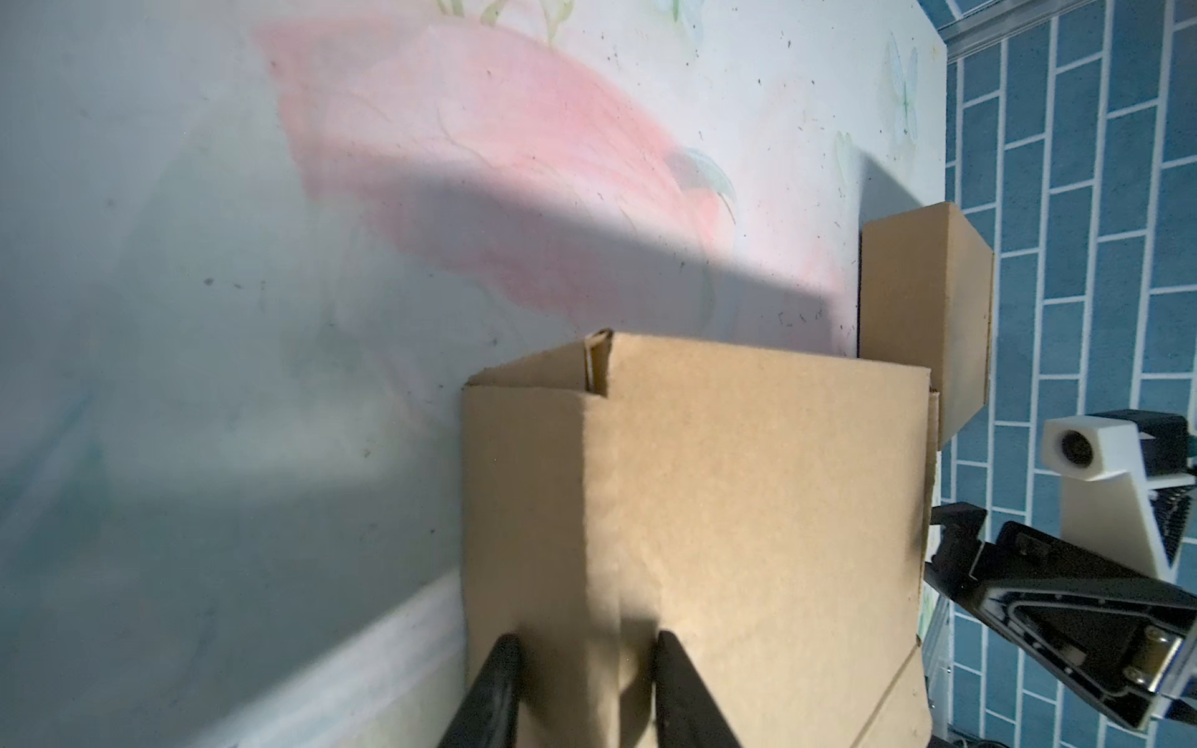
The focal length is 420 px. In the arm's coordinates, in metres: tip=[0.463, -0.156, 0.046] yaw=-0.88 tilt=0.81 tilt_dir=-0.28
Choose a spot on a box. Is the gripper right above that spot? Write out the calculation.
Box: pixel (700, 487)
Going straight down, the gripper lands at: (578, 652)
Offset right in the picture ~ 0.029 m
Offset up in the picture ~ 0.032 m
Picture right, in the arm's axes = (cos(yaw), sin(yaw)) = (cos(-0.88), sin(-0.88)) = (0.637, -0.771)
Picture up, in the arm's axes = (-sin(yaw), cos(yaw)) = (0.771, 0.637)
Move = offset right * picture right + offset up * picture up = 0.029 * (0.637, -0.771) + 0.032 * (0.771, 0.637) = (0.043, -0.002) m
Goal = tip + move = (0.463, -0.156) + (0.043, -0.002) = (0.506, -0.158) m
Length of the move = sqrt(0.043**2 + (-0.002)**2) = 0.043 m
Lined up (within 0.02 m)? 0.043 >= 0.02, so no
